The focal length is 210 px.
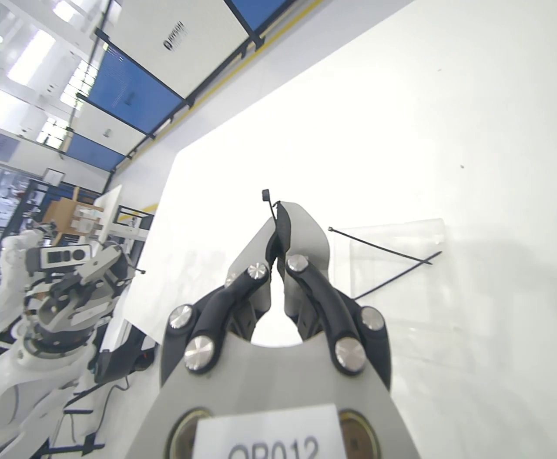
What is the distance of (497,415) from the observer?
0.137 metres

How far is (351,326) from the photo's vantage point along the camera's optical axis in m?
0.061

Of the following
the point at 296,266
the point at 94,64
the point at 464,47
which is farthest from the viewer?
the point at 94,64

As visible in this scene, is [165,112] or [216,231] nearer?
[216,231]

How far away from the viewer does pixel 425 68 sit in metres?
0.253

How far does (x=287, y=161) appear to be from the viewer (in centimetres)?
35.7

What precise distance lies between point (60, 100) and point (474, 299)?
20.049 feet

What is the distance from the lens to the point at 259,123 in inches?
17.83

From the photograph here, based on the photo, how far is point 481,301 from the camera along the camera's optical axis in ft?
0.530

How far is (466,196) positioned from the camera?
18.9 centimetres

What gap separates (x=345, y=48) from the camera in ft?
1.153

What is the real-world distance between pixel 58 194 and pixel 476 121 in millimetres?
6287

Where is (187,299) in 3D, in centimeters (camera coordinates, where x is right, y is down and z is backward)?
(-19.8, 16.7, -41.1)

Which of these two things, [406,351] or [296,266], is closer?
[296,266]

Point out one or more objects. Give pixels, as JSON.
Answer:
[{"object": "clear sheet", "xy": [378, 267]}, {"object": "zip tie", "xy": [266, 197]}]

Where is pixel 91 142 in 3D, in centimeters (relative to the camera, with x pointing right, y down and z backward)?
(-388.0, -158.3, -390.3)

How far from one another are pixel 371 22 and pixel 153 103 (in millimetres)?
3067

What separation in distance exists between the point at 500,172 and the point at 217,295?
258 mm
